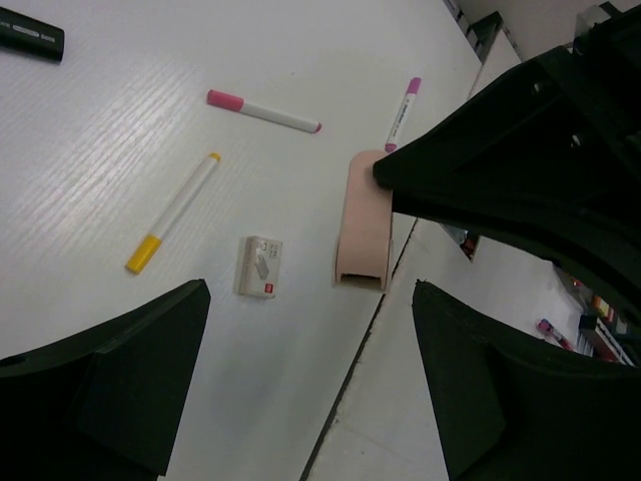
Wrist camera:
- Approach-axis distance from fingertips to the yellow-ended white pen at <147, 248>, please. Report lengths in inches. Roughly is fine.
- 4 in
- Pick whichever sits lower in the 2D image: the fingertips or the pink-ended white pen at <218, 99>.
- The fingertips
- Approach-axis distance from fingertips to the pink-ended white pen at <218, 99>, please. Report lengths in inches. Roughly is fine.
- 10 in
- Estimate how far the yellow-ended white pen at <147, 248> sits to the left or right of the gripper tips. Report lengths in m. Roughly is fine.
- 0.13 m left
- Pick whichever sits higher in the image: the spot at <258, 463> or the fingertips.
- The fingertips
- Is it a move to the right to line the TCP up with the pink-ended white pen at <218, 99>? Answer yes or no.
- No
